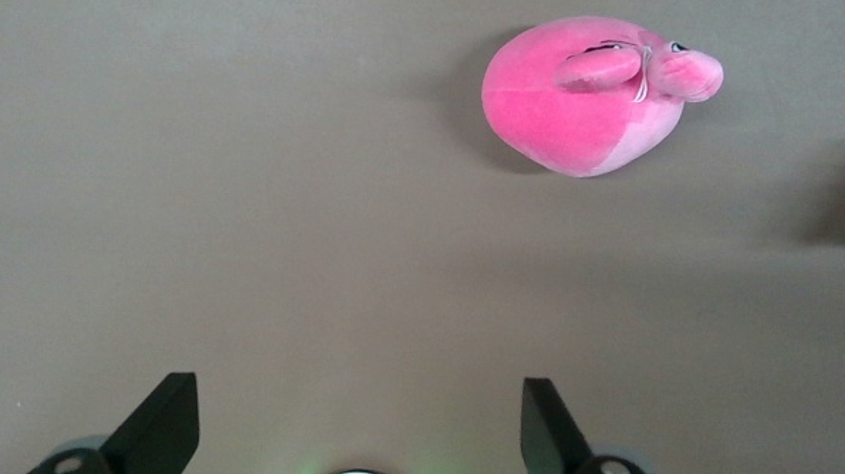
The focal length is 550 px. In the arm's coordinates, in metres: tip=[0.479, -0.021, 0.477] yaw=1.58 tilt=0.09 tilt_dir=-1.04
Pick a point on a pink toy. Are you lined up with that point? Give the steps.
Pink toy: at (584, 92)
Spot straight below the gripper: (418, 205)
Gap right in the picture ≈ 0.145 m
Gap up in the picture ≈ 0.112 m
Picture right, in the arm's axes = (cos(yaw), sin(yaw)) = (cos(1.58), sin(1.58)) = (-0.009, 1.000)
Picture up, in the arm's axes = (-sin(yaw), cos(yaw)) = (-1.000, -0.009)
Move = gap right × picture right + gap up × picture up = 0.145 × (-0.009, 1.000) + 0.112 × (-1.000, -0.009) = (-0.113, 0.144) m
New position = tip + move = (0.479, -0.021) + (-0.113, 0.144) = (0.366, 0.123) m
Distance to move = √((-0.113)² + 0.144²) = 0.183 m
Lined up (within 0.02 m)? 0.183 ≥ 0.02, so no
